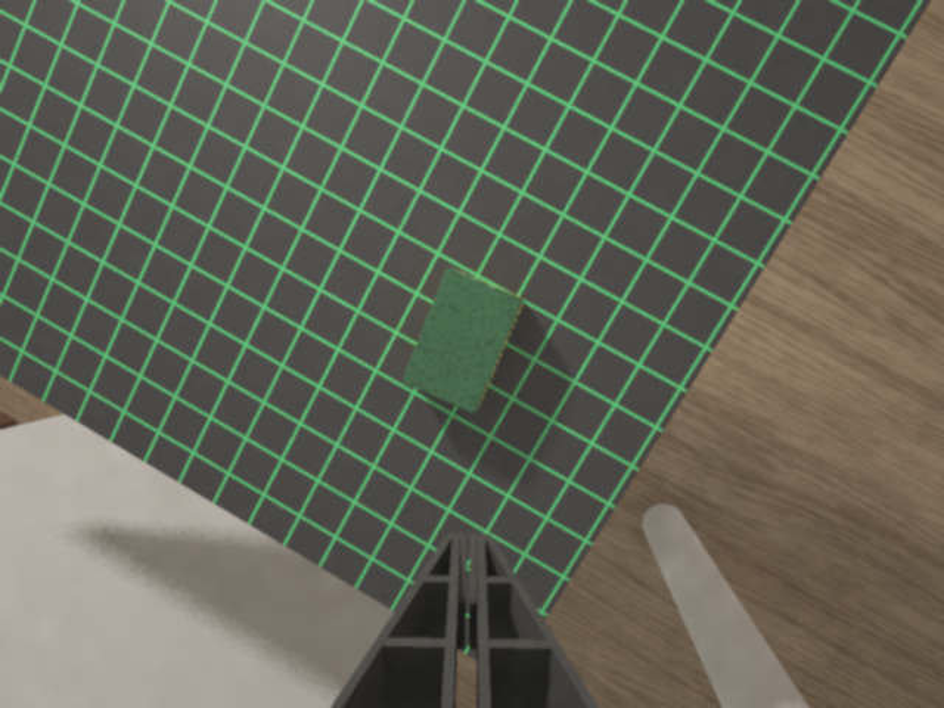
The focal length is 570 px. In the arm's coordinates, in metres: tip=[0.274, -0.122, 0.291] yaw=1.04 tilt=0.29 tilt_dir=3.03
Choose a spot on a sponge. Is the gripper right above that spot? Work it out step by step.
Sponge: at (462, 339)
Spot straight below the gripper: (517, 376)
Gap right in the image ≈ -0.042 m
Gap up in the image ≈ 0.031 m
Image right, in the arm's axes = (cos(yaw), sin(yaw)) = (cos(1.04), sin(1.04)) = (0.506, 0.862)
Image up, in the arm's axes = (-sin(yaw), cos(yaw)) = (-0.862, 0.506)
Move = gap right × image right + gap up × image up = -0.042 × (0.506, 0.862) + 0.031 × (-0.862, 0.506) = (-0.048, -0.021) m
Target = tip + move = (0.274, -0.122) + (-0.048, -0.021) = (0.226, -0.143) m
Length of the move = √((-0.048)² + (-0.021)²) = 0.052 m
Lined up (within 0.02 m)? 0.052 ≥ 0.02, so no
